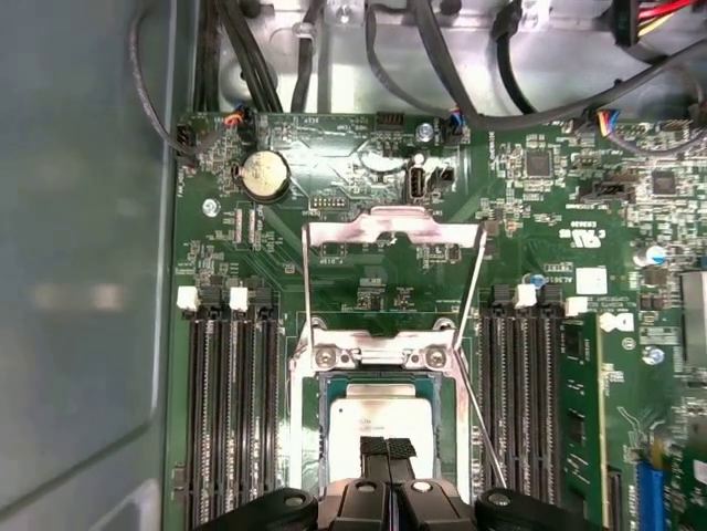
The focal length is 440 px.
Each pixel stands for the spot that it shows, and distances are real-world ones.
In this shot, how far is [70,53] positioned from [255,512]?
131mm

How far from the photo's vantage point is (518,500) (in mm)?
97

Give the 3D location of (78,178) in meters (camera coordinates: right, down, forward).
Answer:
(-0.081, -0.027, 0.127)

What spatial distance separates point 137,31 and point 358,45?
103mm

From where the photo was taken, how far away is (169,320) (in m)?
0.187

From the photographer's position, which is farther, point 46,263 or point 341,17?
point 341,17

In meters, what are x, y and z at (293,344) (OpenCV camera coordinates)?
(-0.026, 0.031, 0.187)

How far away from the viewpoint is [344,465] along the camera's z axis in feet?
0.572

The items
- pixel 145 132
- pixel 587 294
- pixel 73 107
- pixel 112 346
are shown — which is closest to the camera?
pixel 73 107

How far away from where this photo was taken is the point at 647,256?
7.34 inches

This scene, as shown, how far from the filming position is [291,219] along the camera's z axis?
0.193 metres

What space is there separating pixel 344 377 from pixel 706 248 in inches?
6.83

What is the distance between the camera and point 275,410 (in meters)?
0.184

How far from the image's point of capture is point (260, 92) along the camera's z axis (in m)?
0.208

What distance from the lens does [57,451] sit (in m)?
0.118

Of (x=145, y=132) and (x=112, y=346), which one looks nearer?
(x=112, y=346)

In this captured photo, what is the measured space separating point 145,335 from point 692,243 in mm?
240

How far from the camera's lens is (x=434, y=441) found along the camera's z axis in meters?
0.183

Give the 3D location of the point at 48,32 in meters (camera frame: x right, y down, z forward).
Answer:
(-0.080, -0.063, 0.114)

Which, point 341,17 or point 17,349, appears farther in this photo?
point 341,17

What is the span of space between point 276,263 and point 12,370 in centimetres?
10.4

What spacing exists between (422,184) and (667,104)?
14.0 cm

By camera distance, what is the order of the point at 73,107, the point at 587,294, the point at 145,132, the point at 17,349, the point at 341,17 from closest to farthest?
the point at 17,349 < the point at 73,107 < the point at 145,132 < the point at 587,294 < the point at 341,17
